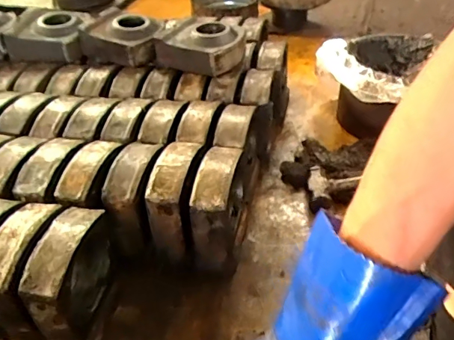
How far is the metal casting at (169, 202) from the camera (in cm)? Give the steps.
Endpoints: (188, 142), (171, 263)
Real size ≈ 22.4 cm
Apparent size = √((188 - 171)² + (263 - 142)²) = 122 px
Focal length ≈ 440 px
Distance = focal length × real size / apparent size = 440 × 22.4 / 122 = 80.8 cm
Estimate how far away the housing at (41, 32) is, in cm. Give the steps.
Endpoints: (2, 34), (79, 37)
Real size ≈ 20.4 cm
Apparent size = √((79 - 2)² + (37 - 34)²) = 77 px
Distance = focal length × real size / apparent size = 440 × 20.4 / 77 = 116.6 cm
